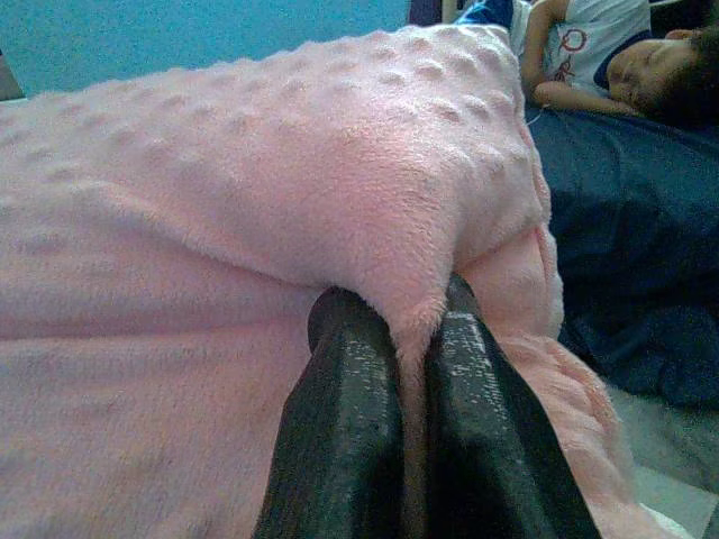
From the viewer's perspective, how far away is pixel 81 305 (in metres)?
0.10

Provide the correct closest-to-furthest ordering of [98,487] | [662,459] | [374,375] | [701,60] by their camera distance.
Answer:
1. [374,375]
2. [98,487]
3. [662,459]
4. [701,60]

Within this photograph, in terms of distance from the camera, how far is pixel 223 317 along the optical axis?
104mm

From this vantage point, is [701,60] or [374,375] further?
[701,60]

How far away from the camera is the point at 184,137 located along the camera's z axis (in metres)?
0.12

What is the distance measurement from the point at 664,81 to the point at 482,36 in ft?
2.67

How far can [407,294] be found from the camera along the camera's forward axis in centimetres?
7.1

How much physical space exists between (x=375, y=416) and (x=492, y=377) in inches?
0.67

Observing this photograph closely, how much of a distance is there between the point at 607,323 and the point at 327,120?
0.69 m

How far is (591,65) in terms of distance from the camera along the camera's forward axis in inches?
35.57

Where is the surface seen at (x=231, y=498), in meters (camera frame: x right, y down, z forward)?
(-0.024, 0.044, 0.087)

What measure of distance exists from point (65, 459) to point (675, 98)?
98.0cm

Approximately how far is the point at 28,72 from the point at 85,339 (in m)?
0.39

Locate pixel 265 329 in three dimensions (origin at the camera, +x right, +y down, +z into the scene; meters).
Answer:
(-0.021, 0.014, 0.105)

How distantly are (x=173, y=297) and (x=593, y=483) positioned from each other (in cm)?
9.6

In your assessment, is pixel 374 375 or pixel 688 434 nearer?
pixel 374 375

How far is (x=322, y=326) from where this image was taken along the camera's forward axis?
0.251 feet

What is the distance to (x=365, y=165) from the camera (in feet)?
0.29

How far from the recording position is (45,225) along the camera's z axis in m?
0.11

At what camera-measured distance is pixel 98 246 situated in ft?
0.35

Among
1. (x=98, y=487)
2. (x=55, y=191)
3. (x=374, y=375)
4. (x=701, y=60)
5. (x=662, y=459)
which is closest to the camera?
(x=374, y=375)

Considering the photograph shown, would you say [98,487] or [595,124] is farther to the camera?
[595,124]

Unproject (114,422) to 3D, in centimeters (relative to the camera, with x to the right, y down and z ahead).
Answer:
(-5.0, 3.1, 9.3)
